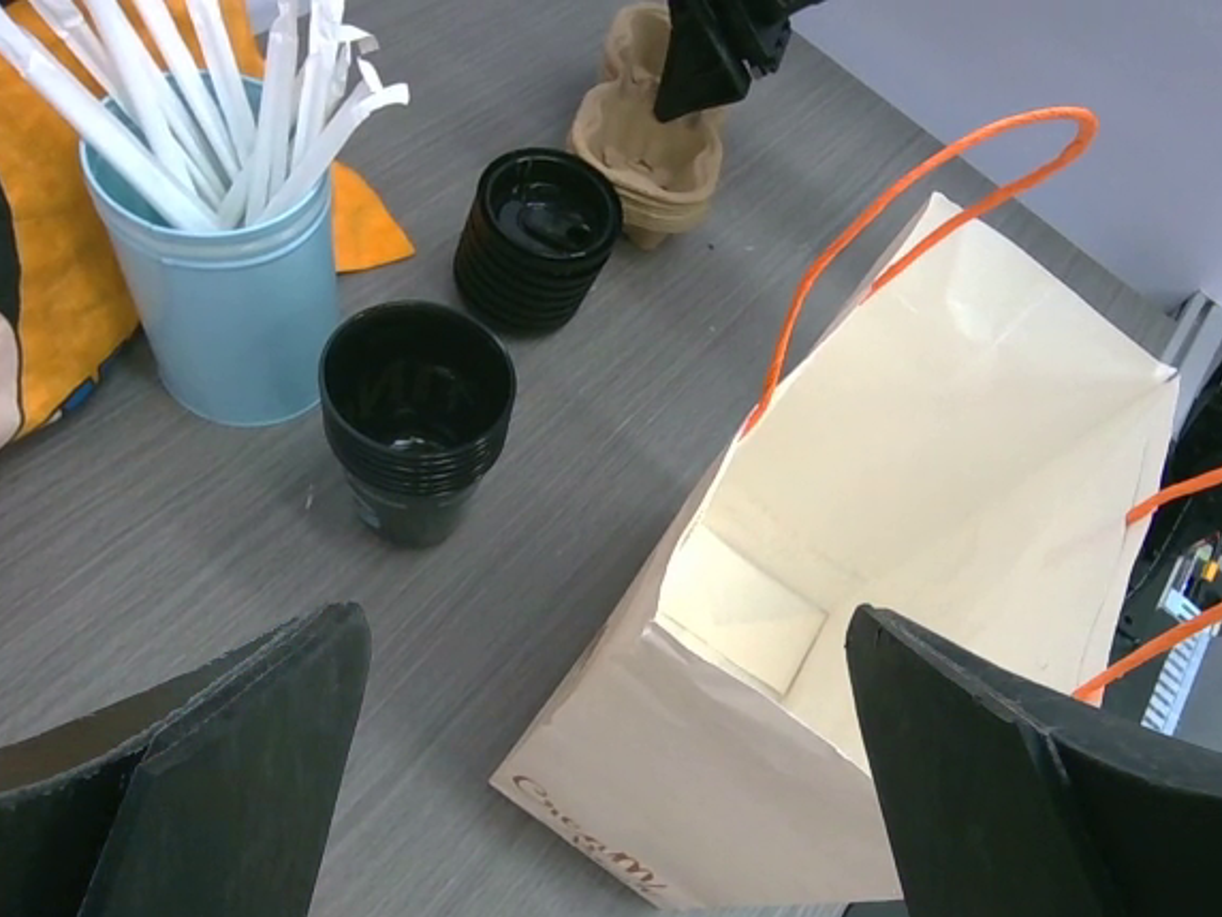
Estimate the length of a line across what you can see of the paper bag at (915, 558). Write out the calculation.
Physical size ≈ 31.3 cm
Opposite edges: (646, 896), (1104, 321)
Apparent size = sqrt((1104 - 646)^2 + (896 - 321)^2) = 735 px
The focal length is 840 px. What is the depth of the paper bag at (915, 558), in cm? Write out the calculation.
Depth = focal length * physical size / apparent size = 840 * 31.3 / 735 = 35.8 cm
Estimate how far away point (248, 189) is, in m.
0.419
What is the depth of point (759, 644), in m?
0.509
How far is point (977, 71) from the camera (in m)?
0.763
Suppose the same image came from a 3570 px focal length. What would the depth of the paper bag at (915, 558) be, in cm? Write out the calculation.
Depth = focal length * physical size / apparent size = 3570 * 31.3 / 735 = 152.0 cm
